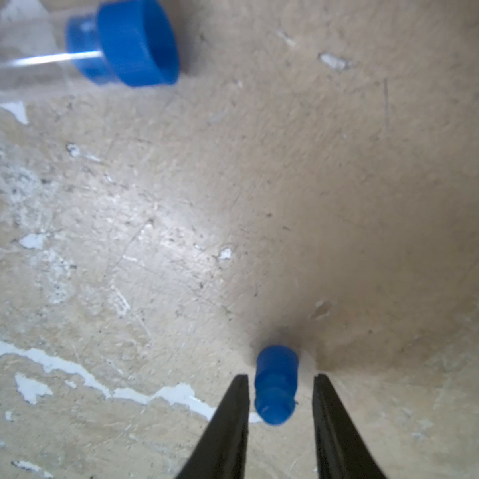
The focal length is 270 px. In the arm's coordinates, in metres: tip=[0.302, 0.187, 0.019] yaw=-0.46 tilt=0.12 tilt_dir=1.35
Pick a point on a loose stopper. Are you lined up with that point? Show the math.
Loose stopper: at (276, 385)
Going straight down, the gripper lands at: (280, 391)
Error right in the image ≈ -0.002 m
Error up in the image ≈ 0.006 m
Image right, in the arm's axes = (cos(yaw), sin(yaw)) = (cos(-0.46), sin(-0.46)) = (0.896, -0.444)
Image up, in the arm's axes = (-sin(yaw), cos(yaw)) = (0.444, 0.896)
Move = error right × image right + error up × image up = -0.002 × (0.896, -0.444) + 0.006 × (0.444, 0.896) = (0.001, 0.006) m
New position = tip + move = (0.302, 0.187) + (0.001, 0.006) = (0.303, 0.193) m
Length of the move = √(0.001² + 0.006²) = 0.006 m
Lined up (within 0.02 m)? 0.006 < 0.02, so yes
